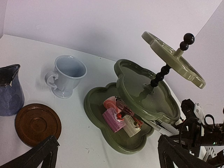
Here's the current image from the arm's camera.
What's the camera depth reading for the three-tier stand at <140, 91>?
About 29.2 cm.

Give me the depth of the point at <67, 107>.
About 30.8 cm.

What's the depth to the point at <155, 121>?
About 27.7 cm.

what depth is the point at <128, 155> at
About 29.3 cm.

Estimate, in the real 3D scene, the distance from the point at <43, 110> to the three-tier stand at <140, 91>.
About 24.3 cm.

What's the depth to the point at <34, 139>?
About 19.6 cm.

